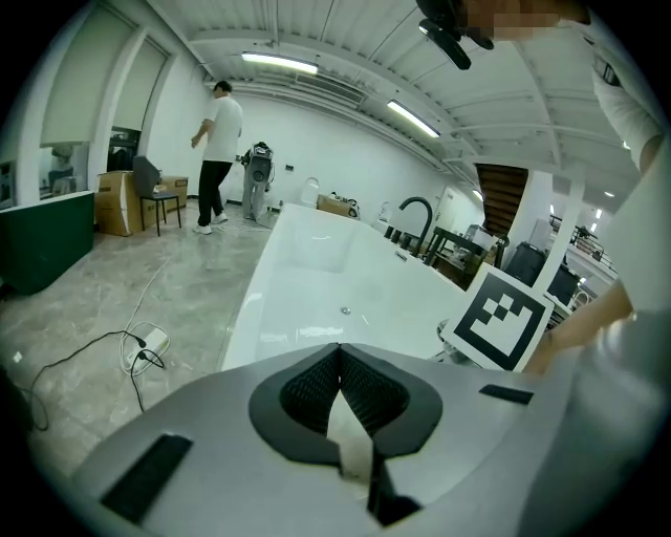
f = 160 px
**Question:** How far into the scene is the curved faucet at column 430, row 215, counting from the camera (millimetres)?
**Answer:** 690 mm

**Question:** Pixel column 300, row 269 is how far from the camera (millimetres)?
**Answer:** 1222 mm

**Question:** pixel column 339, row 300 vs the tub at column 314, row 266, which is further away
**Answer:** the tub at column 314, row 266

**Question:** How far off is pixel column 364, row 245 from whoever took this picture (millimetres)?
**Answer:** 1206 mm

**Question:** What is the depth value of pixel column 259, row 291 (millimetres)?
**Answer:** 232 mm

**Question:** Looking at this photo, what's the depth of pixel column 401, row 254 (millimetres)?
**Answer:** 844 mm

